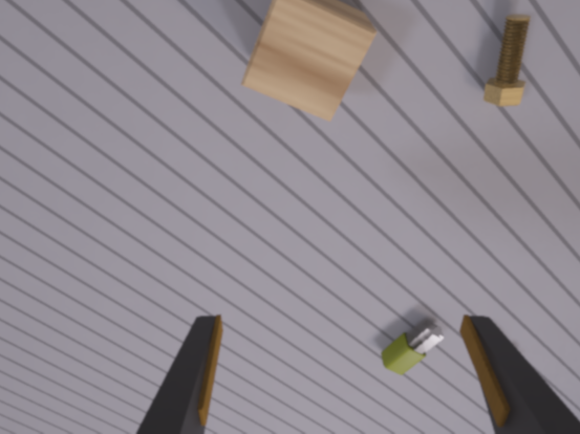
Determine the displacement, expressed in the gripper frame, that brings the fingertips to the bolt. 0.064 metres right; 0.037 metres up; 0.084 metres forward.
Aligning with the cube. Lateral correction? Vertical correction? 0.007 metres left; 0.047 metres up.
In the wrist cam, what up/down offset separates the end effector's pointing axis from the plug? 0.113 metres down.
